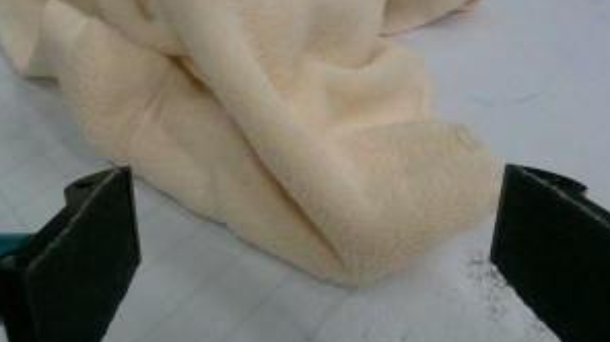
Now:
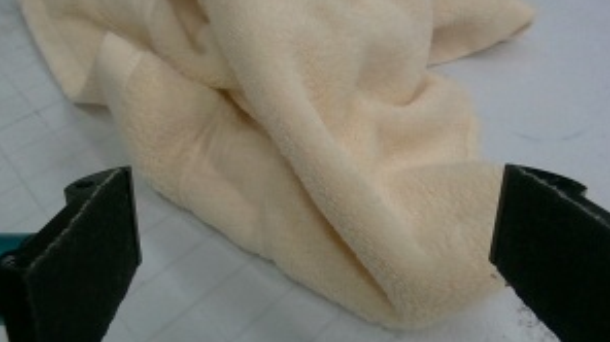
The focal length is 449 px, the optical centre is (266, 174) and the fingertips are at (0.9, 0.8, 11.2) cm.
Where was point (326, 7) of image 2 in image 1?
out of view
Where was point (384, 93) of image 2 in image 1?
[335, 56]
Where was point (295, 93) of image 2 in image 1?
[239, 51]
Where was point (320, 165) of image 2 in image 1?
[264, 120]
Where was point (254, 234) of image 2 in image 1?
[205, 197]
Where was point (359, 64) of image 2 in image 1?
[307, 24]
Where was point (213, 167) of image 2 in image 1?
[164, 134]
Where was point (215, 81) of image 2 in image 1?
[164, 47]
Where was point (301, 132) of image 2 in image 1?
[245, 88]
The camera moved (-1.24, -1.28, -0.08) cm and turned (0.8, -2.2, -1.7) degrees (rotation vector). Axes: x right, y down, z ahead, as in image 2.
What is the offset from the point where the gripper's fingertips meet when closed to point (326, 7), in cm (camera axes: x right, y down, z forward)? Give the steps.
Match in image 1: out of view, so can't triangulate
Estimated depth ≈ 18.3 cm
Right of the camera = (x - centre x) * depth / focal length = (326 - 266) * 18.3 / 449 = 2.4 cm
Down from the camera = (y - centre y) * depth / focal length = (7 - 174) * 18.3 / 449 = -6.8 cm
Offset = (right, down, depth) - fingertips = (2.4, -6.8, 18.3) - (0.9, 0.8, 11.2) = (1.5, -7.6, 7.1) cm
Between the fingers? no
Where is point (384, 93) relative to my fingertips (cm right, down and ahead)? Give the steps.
Match in image 1: (335, 56)
Lens distortion: small
With the camera's turn undone = (335, 56) rotated by (-0.8, 2.2, 1.7) degrees = (356, 64)
Shift in y = 64 - 93 = -29 px
Pixels from centre = 64 - 174 = -110 px
Depth = (focal length * move down - pixels from centre * move ahead) / shift = (449 * (-1.28) - (-110) * (-0.08)) / (-29) = (-574.72 - 8.8) / (-29) = -583.52 / (-29) = 20.1 cm
Right of the camera = (x - centre x) * depth / focal length = (384 - 266) * 20.1 / 449 = 5.3 cm
Down from the camera = (y - centre y) * depth / focal length = (93 - 174) * 20.1 / 449 = -3.6 cm
Offset = (right, down, depth) - fingertips = (5.3, -3.6, 20.1) - (0.9, 0.8, 11.2) = (4.4, -4.4, 8.9) cm
Between the fingers? no
